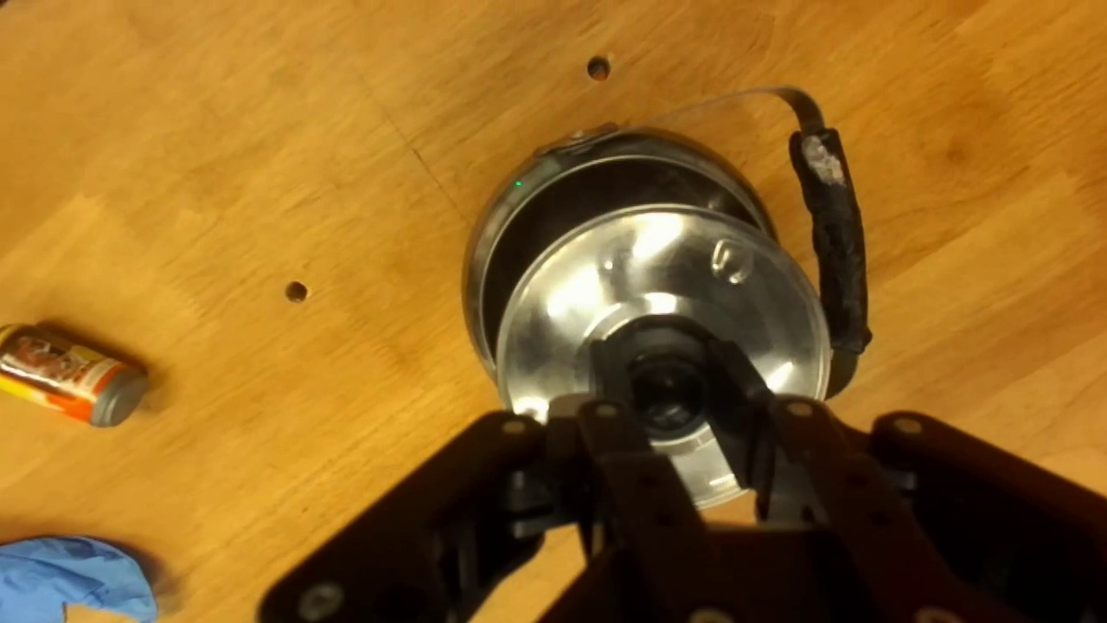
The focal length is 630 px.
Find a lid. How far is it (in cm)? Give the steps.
Pixel: (662, 258)
Endpoints: (503, 321), (817, 294)
Apparent size = √((817 - 503)² + (321 - 294)²) = 315 px
Actual size ≈ 9.0 cm
Depth = focal length · actual size / apparent size = 630 · 9.0 / 315 = 18.0 cm
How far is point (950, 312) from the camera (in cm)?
28.0
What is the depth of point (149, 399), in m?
0.291
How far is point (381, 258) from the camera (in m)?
0.273
